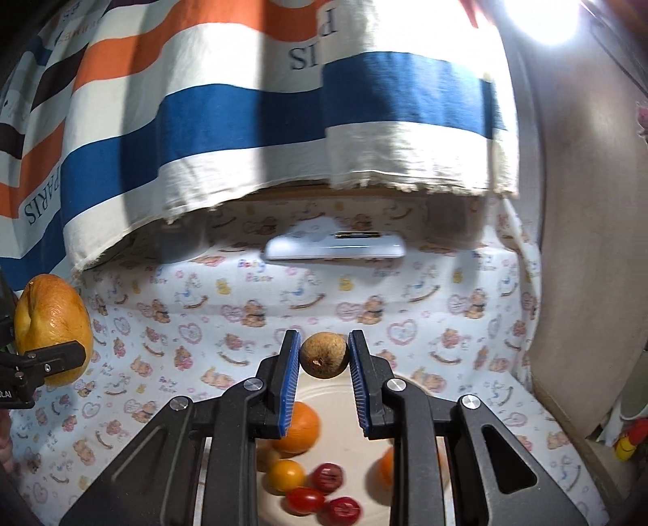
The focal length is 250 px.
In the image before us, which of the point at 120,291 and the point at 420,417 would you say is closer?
the point at 420,417

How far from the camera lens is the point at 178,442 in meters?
0.046

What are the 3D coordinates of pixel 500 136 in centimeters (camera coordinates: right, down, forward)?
(15.2, -11.8, 14.9)

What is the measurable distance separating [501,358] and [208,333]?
401 millimetres

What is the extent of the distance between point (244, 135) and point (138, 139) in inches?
4.65

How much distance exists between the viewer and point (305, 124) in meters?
0.243

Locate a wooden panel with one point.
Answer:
(587, 242)

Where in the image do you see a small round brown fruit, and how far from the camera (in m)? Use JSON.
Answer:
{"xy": [325, 355], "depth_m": 0.109}

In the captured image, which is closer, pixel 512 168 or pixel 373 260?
pixel 512 168

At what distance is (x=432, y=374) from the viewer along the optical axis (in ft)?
0.863

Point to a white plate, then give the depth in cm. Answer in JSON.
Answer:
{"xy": [344, 421], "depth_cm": 20.9}

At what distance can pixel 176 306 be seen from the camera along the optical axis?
26.5 cm

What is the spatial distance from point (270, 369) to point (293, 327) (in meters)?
0.190

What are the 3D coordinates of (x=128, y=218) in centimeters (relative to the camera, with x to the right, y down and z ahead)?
(-20.3, -5.7, 19.6)

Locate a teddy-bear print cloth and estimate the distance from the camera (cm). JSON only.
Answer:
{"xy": [203, 336], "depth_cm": 28.2}

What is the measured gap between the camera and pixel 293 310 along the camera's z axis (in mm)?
268

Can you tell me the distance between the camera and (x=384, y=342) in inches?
11.04

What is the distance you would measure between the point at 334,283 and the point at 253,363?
144 millimetres

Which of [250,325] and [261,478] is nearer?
[261,478]

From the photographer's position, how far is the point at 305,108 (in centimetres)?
23.5

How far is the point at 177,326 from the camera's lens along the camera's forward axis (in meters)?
0.278
